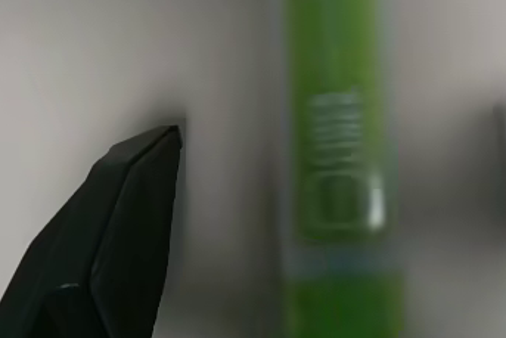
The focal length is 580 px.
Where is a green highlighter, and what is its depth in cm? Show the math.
Pixel: (341, 264)
Endpoints: (281, 139), (385, 132)
Span in the image = √((385 − 281)² + (139 − 132)²) = 104 px
Real span ≈ 2.2 cm
Depth = focal length × real span / span in the image = 580 × 2.2 / 104 = 12.3 cm
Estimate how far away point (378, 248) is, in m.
0.121
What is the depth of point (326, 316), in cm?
12.0
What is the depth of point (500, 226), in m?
0.124
